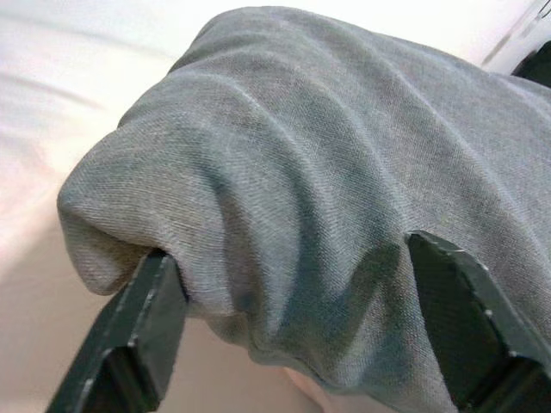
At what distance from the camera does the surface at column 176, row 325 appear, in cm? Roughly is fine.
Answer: The camera is 9cm from the surface at column 176, row 325.
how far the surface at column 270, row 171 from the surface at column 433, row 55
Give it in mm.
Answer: About 127mm.
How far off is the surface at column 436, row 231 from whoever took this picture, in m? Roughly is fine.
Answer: 0.12m, roughly.
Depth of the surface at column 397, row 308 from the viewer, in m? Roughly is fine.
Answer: Roughly 0.11m from the viewpoint.
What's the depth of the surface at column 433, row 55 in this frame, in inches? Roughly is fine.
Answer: About 7in from the camera.
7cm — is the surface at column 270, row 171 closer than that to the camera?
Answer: nope
